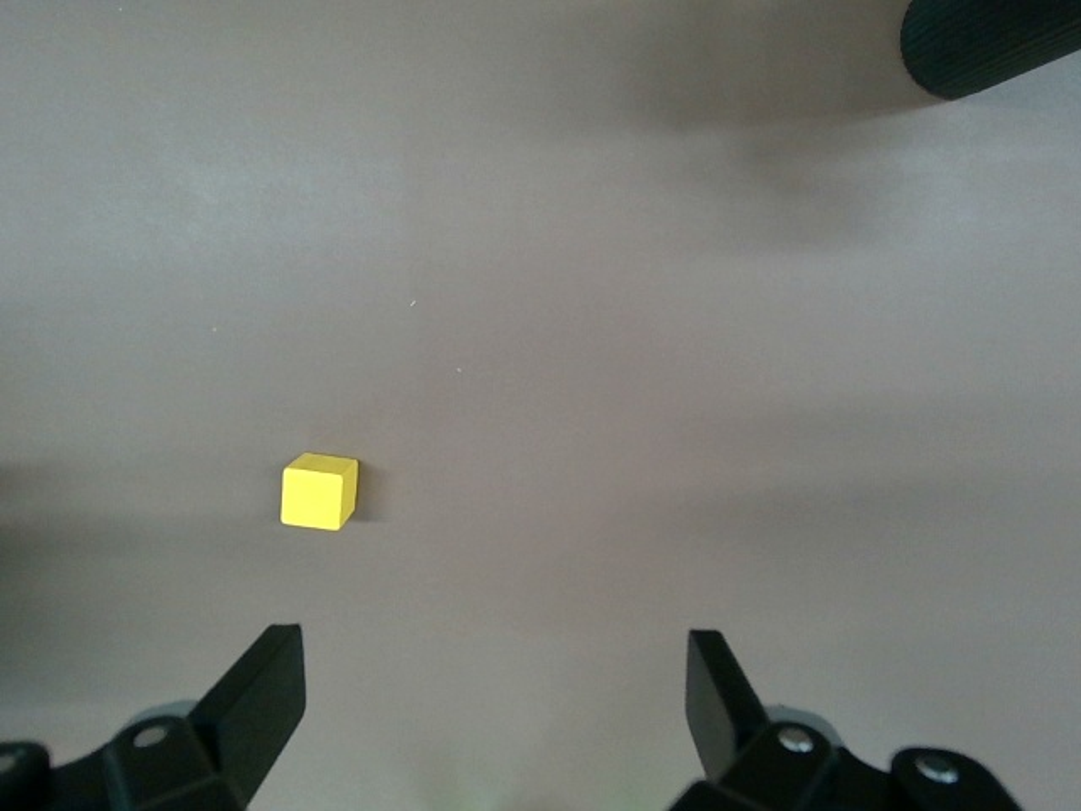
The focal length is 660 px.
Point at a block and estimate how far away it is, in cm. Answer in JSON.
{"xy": [318, 490], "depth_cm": 53.6}
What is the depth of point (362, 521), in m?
0.59
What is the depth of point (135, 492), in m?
0.59
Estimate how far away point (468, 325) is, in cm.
56.0
